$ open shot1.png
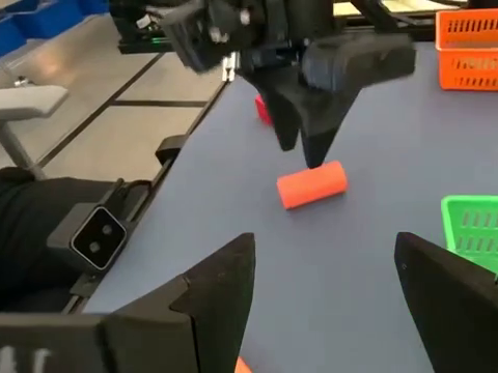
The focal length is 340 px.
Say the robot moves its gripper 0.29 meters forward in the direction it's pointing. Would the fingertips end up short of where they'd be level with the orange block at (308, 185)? nope
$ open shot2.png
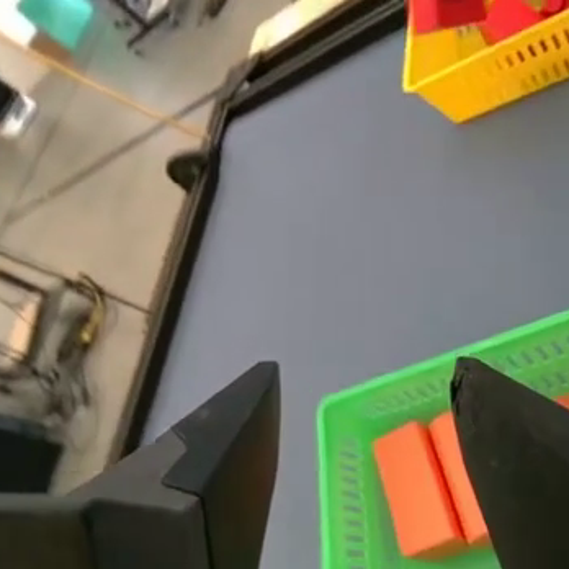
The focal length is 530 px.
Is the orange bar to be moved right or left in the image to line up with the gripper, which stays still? left
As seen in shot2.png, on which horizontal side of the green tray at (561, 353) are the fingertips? left
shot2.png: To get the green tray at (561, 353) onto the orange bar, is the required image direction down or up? down
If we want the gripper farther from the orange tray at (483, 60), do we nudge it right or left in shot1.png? left
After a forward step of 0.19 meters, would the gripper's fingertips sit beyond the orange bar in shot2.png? yep
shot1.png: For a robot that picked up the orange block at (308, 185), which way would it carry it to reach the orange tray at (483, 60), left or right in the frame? right
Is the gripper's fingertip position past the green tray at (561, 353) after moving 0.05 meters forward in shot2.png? nope
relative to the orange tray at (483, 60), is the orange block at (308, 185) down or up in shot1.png down
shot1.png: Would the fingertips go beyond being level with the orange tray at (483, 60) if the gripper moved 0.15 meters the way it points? nope
